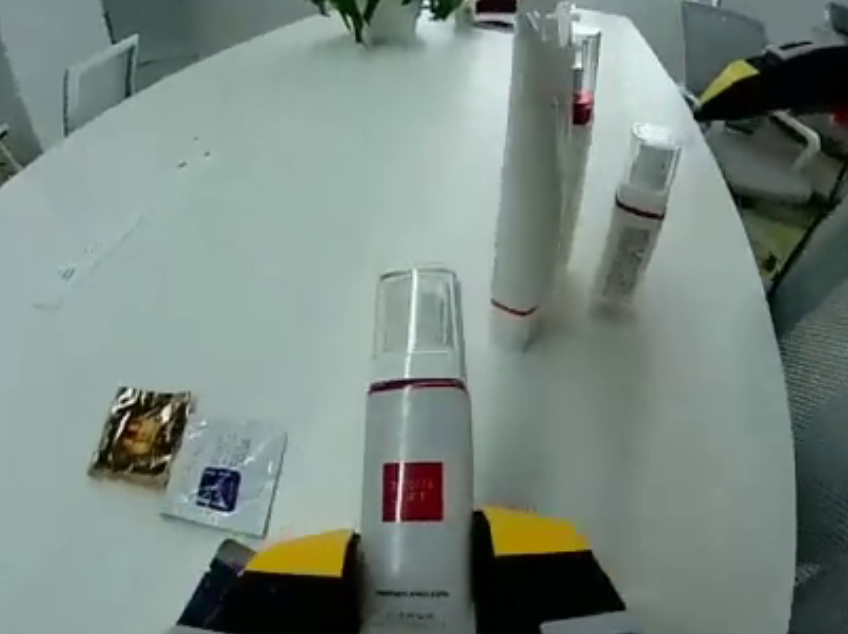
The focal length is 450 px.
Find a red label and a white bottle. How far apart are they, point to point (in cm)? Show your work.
Red label: at (415, 485), depth ≈ 9.9 cm
White bottle: at (654, 155), depth ≈ 18.4 cm
Difference in the image plane ≈ 16.9 cm
Depth difference = 18.4 - 9.9 = 8.5 cm
Total distance = sqrt(difference in the image plane^2 + depth difference^2) = sqrt(16.9^2 + 8.5^2) = 18.9 cm
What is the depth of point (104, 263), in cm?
35.9
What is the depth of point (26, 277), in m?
0.364
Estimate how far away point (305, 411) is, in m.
0.238
